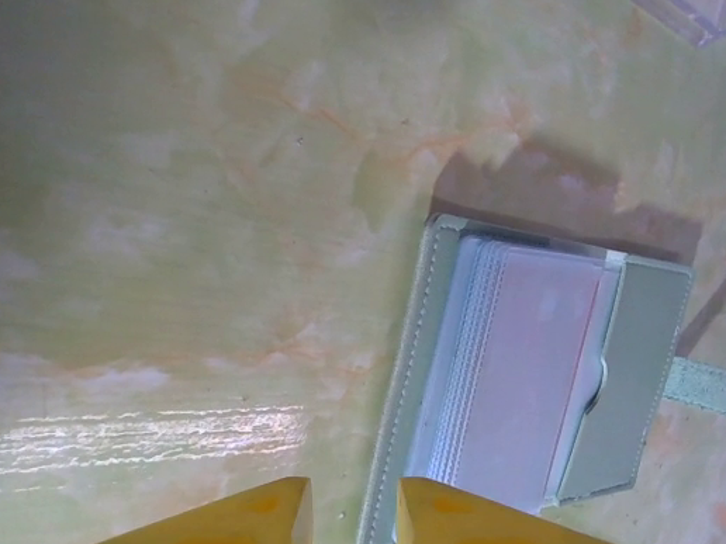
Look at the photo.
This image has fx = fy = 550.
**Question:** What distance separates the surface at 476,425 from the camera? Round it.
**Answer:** 17 cm.

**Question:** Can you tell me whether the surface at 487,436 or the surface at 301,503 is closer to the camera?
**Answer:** The surface at 301,503.

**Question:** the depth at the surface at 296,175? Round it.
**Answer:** 13 cm.

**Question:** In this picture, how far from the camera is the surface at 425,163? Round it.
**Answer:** 15 cm.

